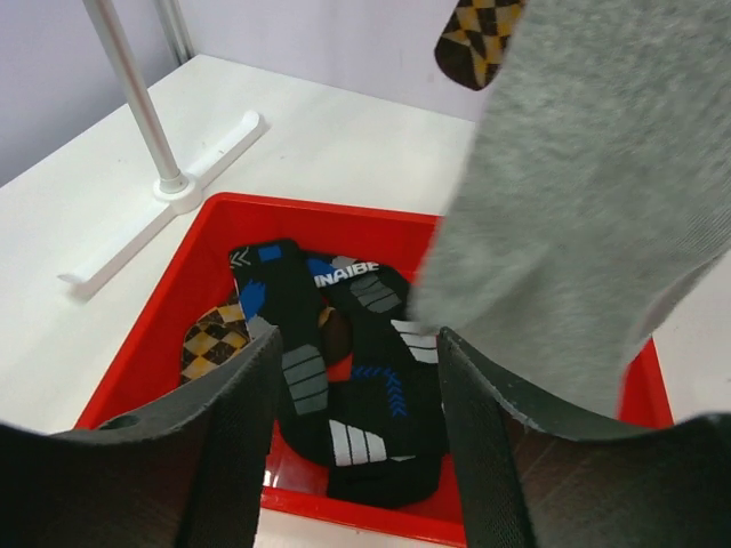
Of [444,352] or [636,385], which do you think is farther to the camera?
[636,385]

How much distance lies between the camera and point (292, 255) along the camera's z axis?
1.538 feet

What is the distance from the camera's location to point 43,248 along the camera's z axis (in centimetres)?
54.4

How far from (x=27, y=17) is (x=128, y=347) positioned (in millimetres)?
555

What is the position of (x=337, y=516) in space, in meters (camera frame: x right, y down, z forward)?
(-0.017, 0.159, 0.292)

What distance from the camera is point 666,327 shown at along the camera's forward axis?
460 mm

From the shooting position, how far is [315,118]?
0.71 meters

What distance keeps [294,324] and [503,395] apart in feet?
1.11

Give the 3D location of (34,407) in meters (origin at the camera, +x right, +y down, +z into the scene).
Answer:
(-0.312, 0.125, 0.419)

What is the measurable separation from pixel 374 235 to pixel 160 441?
0.42 m

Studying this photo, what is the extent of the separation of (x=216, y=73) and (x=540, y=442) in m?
0.88

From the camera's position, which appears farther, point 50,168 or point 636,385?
point 50,168

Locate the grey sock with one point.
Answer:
[594,194]

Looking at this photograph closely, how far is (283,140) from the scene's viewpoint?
671 mm

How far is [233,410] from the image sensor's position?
92mm

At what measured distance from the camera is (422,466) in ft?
1.16

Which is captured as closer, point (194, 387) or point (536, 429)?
point (536, 429)

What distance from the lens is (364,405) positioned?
1.270ft
